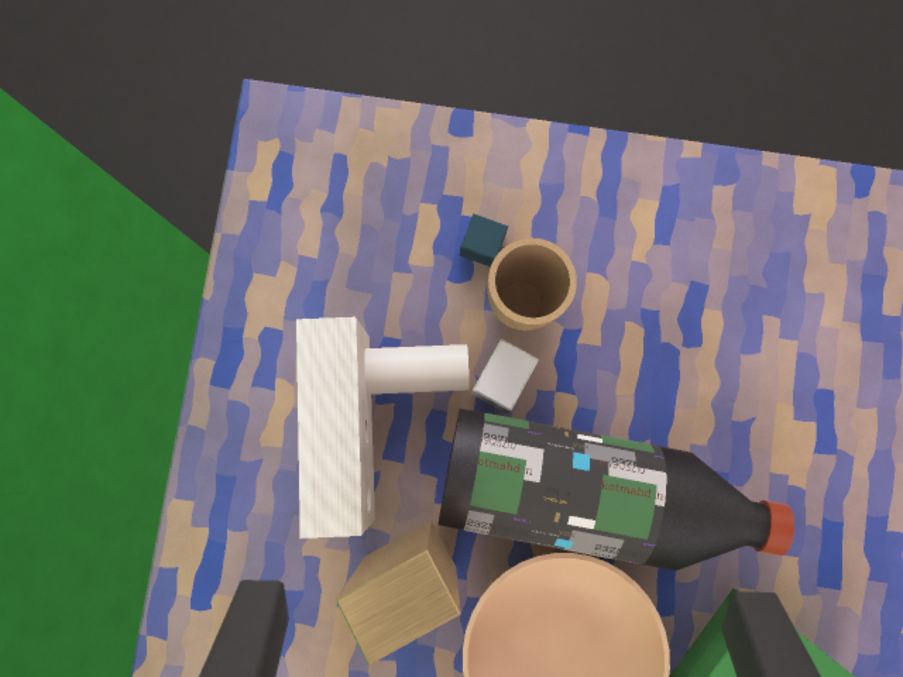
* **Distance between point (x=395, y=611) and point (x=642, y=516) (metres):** 0.151 metres
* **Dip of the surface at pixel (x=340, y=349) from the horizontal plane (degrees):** 0 deg
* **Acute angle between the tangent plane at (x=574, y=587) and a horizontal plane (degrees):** 27 deg
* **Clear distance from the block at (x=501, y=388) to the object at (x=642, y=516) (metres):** 0.004 metres
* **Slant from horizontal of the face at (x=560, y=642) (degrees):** 0 deg
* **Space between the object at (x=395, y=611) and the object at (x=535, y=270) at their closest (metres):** 0.125 metres
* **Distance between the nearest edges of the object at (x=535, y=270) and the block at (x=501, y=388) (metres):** 0.009 metres
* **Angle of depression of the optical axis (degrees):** 83 deg
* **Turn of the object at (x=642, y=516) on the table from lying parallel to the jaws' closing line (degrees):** 9 deg
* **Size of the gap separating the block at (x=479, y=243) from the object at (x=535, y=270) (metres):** 0.009 metres
